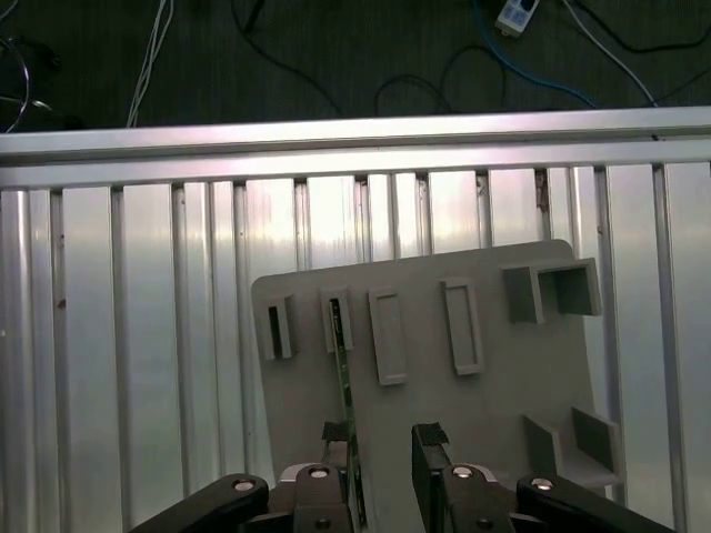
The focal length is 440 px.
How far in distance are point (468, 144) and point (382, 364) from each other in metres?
0.154

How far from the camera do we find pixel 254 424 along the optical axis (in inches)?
11.09

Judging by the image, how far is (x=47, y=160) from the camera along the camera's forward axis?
28.9 cm

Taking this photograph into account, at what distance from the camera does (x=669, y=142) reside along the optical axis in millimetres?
291

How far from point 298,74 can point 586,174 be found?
99.8cm

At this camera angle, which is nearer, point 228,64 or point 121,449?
point 121,449

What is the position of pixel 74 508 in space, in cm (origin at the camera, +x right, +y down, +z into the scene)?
(-17.9, 15.1, 27.8)

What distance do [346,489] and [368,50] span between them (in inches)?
47.45

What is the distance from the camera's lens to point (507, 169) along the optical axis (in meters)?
0.291

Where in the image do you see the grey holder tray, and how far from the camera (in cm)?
[489, 412], 27.6 cm

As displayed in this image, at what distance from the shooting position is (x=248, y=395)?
0.283 metres

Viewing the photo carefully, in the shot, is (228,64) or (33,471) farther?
(228,64)

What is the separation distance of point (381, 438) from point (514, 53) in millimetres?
1167

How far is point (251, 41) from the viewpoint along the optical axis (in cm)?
113.5

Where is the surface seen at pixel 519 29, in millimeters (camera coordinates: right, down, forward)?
(422, -625, 1120)

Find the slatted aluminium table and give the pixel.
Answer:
(134,368)

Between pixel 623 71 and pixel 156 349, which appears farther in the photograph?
pixel 623 71

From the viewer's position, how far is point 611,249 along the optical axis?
0.289m

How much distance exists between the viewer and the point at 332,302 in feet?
0.849
